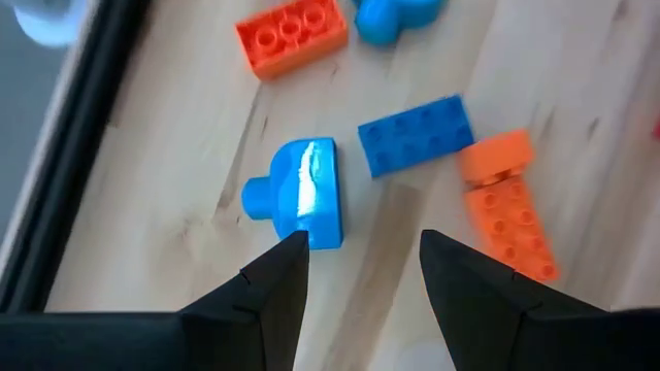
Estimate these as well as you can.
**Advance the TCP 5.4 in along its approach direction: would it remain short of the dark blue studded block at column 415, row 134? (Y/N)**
N.

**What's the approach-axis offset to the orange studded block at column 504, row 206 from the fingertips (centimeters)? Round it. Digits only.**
8

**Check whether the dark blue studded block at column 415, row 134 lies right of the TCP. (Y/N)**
Y.

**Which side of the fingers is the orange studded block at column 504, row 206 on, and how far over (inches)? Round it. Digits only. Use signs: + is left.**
-3

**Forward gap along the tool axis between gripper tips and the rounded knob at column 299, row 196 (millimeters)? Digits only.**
78

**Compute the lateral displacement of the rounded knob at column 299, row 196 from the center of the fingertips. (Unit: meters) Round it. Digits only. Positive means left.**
0.03

